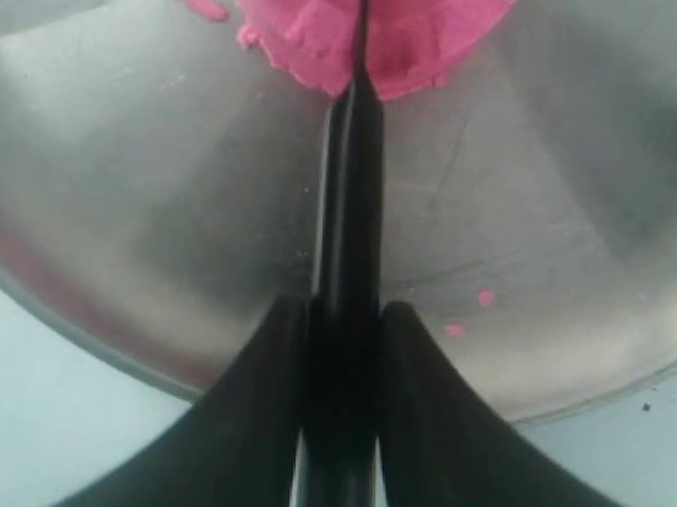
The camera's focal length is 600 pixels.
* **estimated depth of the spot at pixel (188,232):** 0.15 metres
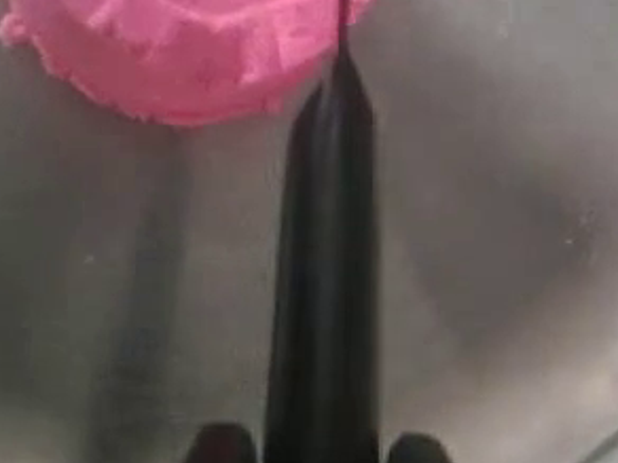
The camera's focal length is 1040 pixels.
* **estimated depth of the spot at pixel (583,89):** 0.22 metres
